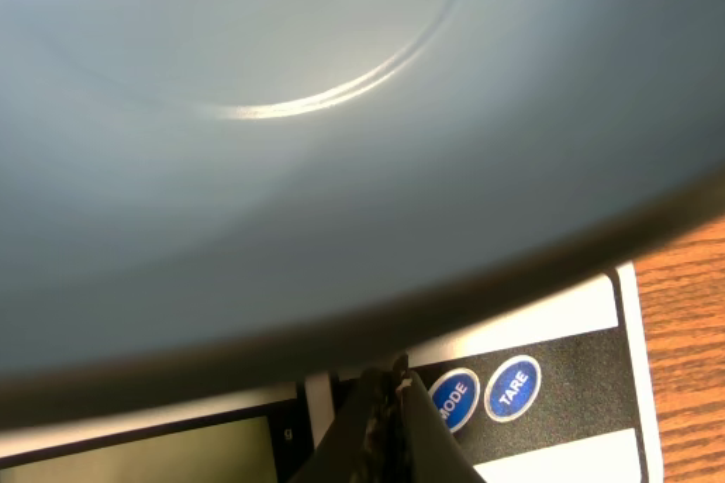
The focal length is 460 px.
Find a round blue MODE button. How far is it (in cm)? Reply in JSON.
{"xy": [454, 396], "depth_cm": 9.9}
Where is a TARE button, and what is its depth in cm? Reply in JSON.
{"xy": [513, 386], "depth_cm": 10.1}
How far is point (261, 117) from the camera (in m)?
0.10
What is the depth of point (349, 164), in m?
0.10
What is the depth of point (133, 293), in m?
0.09
